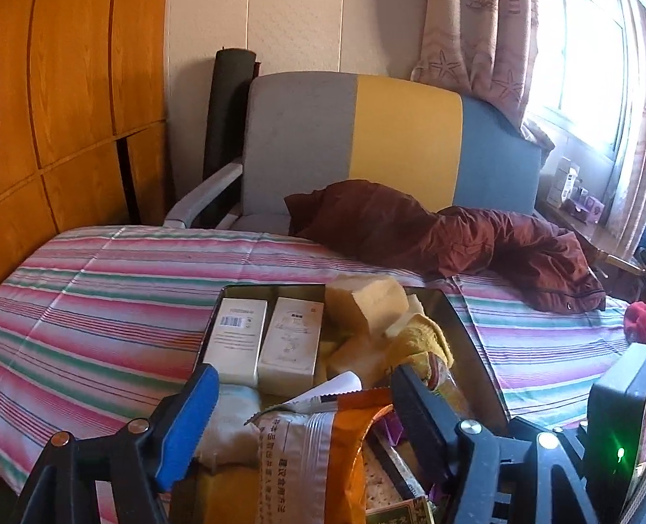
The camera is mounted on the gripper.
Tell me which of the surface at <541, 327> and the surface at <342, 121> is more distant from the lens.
the surface at <342, 121>
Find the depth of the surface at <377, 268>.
470 mm
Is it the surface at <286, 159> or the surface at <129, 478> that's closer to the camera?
the surface at <129, 478>
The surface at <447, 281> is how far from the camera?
463 mm
